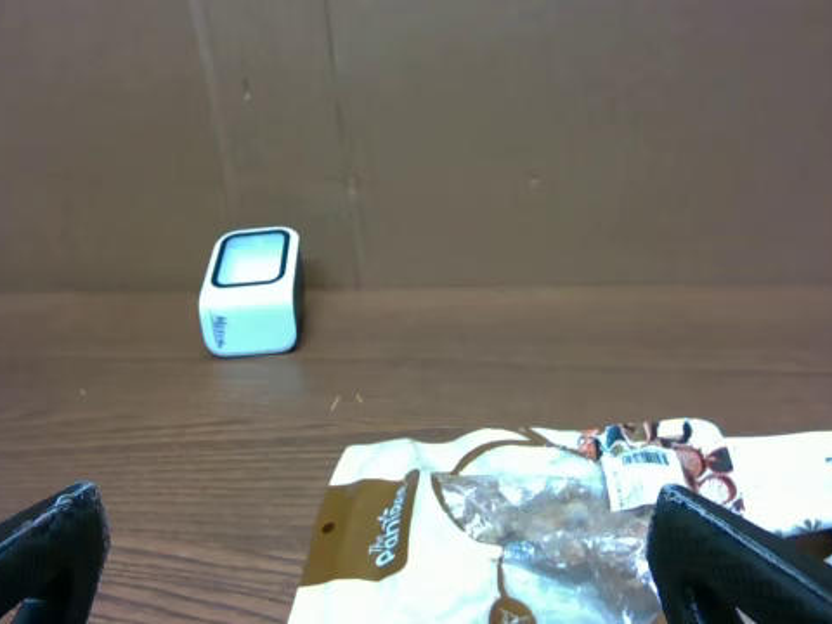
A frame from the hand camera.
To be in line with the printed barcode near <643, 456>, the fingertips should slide fifteen centimetres to the right.
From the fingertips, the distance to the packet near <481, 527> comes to twenty-two centimetres.
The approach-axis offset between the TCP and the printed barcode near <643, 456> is seventeen centimetres.
